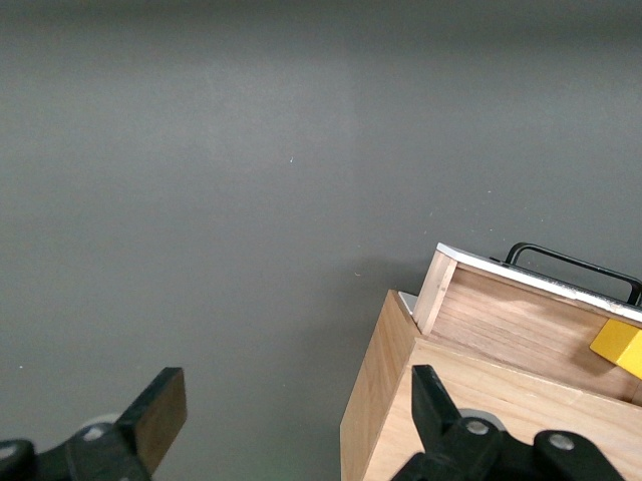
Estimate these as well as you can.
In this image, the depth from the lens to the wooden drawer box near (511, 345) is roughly 19.6 inches.
